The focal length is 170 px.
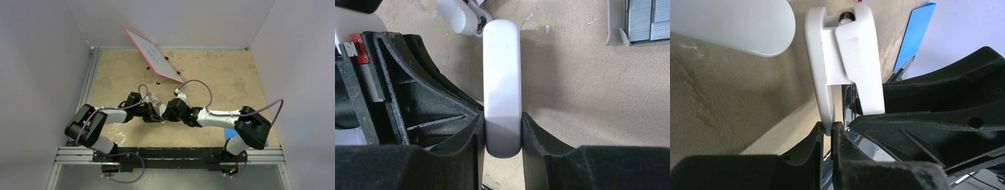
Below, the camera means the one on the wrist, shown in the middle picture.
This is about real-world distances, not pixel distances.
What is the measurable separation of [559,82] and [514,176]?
143mm

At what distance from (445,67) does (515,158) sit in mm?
158

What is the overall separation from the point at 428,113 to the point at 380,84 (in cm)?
4.3

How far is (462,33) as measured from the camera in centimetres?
16.3

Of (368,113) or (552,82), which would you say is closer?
(368,113)

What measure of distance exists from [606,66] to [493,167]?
194mm

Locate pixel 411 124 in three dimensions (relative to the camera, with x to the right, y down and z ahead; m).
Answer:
(-0.080, 0.023, 0.145)

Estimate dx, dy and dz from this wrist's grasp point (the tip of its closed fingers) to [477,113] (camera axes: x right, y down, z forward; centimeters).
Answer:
(-2.5, -0.1, 0.8)

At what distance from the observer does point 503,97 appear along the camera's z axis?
4.91 inches

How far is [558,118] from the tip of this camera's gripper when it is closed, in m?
0.06

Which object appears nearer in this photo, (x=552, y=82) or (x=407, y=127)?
(x=407, y=127)

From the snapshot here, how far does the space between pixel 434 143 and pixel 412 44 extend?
92mm

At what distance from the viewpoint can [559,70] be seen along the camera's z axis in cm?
16.1

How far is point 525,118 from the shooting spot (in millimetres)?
123

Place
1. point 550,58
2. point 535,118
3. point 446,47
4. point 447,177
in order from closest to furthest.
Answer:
point 447,177 → point 550,58 → point 535,118 → point 446,47

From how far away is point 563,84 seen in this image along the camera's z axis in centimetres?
16.2

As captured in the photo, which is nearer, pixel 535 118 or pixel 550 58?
pixel 550 58

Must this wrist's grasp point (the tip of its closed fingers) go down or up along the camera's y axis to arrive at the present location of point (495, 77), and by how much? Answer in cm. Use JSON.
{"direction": "up", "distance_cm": 3.0}

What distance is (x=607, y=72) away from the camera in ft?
0.46

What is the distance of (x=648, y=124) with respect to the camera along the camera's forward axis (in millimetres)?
135

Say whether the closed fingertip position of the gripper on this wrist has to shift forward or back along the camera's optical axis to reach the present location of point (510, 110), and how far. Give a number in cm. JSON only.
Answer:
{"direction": "back", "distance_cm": 2.5}

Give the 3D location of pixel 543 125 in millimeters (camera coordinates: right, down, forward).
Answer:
(41, 30, 186)

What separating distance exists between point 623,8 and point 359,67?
19.5 centimetres

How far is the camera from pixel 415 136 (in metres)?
0.15

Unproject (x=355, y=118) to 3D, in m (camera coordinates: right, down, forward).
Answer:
(-0.124, 0.017, 0.139)

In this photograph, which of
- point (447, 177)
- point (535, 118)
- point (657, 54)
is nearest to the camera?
point (447, 177)

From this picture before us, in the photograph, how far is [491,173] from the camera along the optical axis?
254 millimetres
